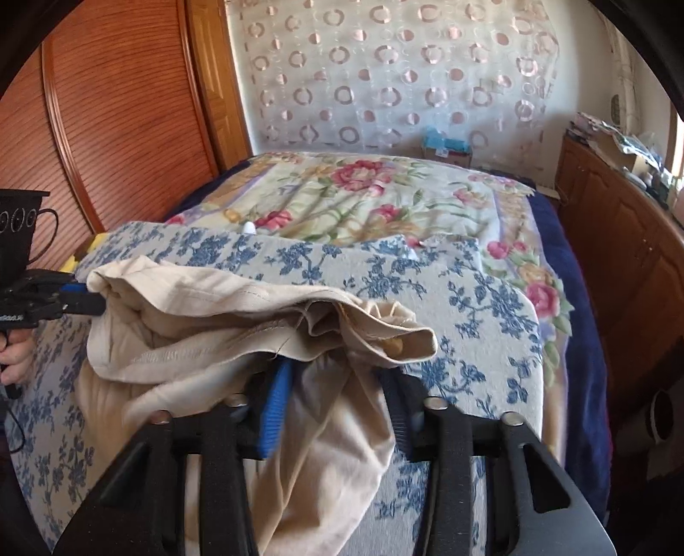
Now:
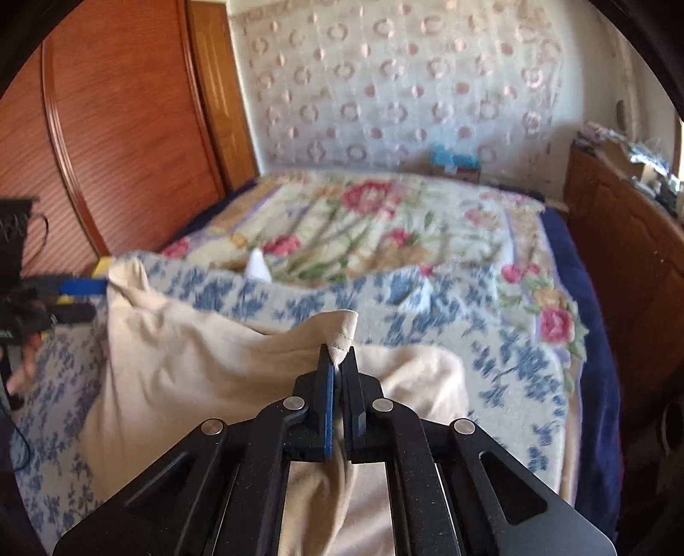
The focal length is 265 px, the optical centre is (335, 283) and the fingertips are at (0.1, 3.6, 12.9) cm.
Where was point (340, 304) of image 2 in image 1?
[325, 250]
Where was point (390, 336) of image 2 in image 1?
[372, 275]
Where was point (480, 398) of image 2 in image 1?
[456, 329]
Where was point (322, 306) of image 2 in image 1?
[310, 251]
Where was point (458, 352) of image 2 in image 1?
[434, 289]
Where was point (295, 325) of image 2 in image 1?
[284, 270]
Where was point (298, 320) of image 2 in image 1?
[288, 264]
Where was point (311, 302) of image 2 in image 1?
[299, 249]
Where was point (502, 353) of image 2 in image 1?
[477, 292]
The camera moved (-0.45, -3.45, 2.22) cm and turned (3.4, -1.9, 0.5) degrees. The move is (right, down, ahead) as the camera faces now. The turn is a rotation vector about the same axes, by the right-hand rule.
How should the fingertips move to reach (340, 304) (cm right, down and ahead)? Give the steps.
In image 1: (325, 250)
Lens distortion: small
Corrected for the turn = (325, 250) rotated by (-3.4, 1.9, -0.5) degrees = (334, 266)
Shift in y = 266 - 304 = -38 px
Pixels from centre = 266 - 283 = -17 px
Depth = (focal length * move down - pixels from centre * move ahead) / shift = (265 * (-3.45) - (-17) * 2.22) / (-38) = (-914.25 - (-37.74)) / (-38) = -876.51 / (-38) = 23.1 cm
Right of the camera = (x - centre x) * depth / focal length = (340 - 335) * 23.1 / 265 = 0.4 cm
Down from the camera = (y - centre y) * depth / focal length = (304 - 283) * 23.1 / 265 = 1.8 cm
Offset = (right, down, depth) - fingertips = (0.4, 1.8, 23.1) - (0.1, 3.6, 12.9) = (0.3, -1.8, 10.2) cm
Between the fingers? no
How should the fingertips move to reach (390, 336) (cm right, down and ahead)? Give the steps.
In image 1: (372, 275)
Lens distortion: small
Corrected for the turn = (372, 275) rotated by (-3.4, 1.9, -0.5) degrees = (381, 290)
Shift in y = 290 - 336 = -46 px
Pixels from centre = 290 - 283 = 7 px
Depth = (focal length * move down - pixels from centre * move ahead) / shift = (265 * (-3.45) - 7 * 2.22) / (-46) = (-914.25 - 15.54) / (-46) = -929.79 / (-46) = 20.2 cm
Right of the camera: about 4.4 cm
Down from the camera: about 4.2 cm
Offset = (right, down, depth) - fingertips = (4.4, 4.2, 20.2) - (0.1, 3.6, 12.9) = (4.3, 0.6, 7.3) cm
Between the fingers? no
